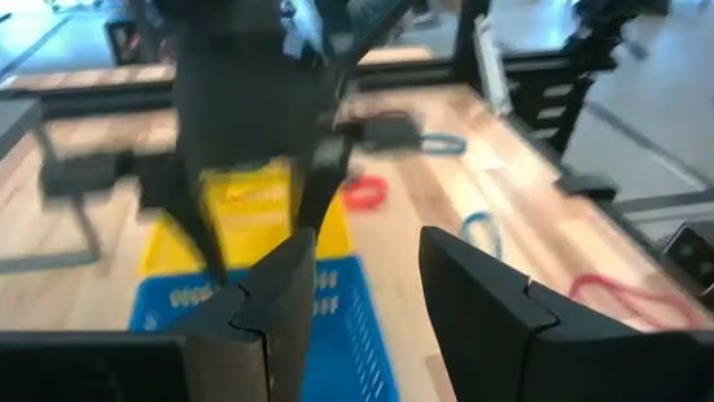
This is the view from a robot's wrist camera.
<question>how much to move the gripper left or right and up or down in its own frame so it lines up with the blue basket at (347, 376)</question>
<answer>left 1 millimetre, then down 173 millimetres</answer>
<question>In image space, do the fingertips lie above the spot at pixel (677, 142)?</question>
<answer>no</answer>
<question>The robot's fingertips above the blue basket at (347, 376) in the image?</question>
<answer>yes</answer>
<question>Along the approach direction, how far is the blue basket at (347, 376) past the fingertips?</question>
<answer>124 millimetres</answer>
